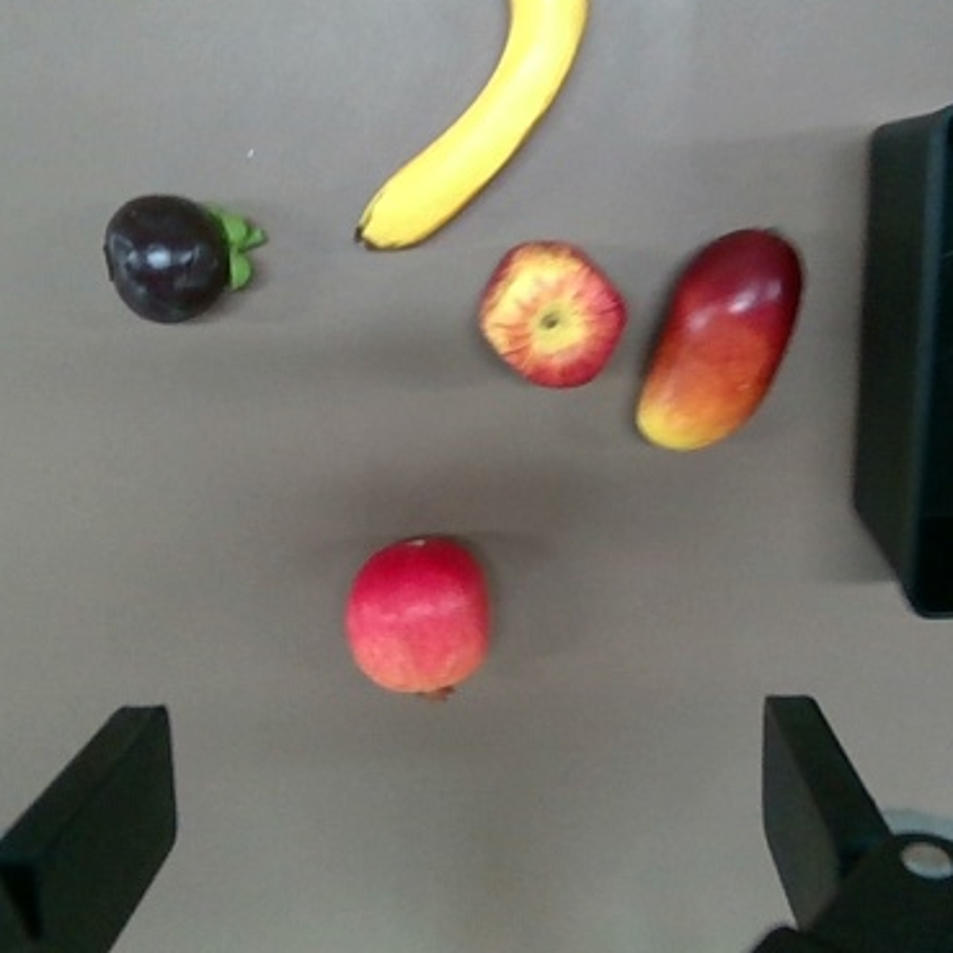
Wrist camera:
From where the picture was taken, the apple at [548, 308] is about 47 cm away.
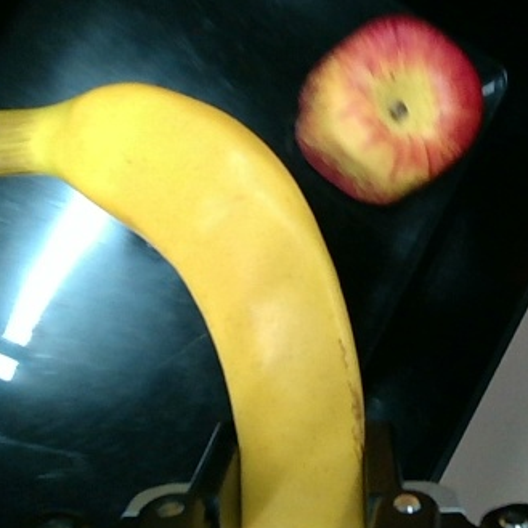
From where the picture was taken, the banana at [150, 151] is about 14 cm away.
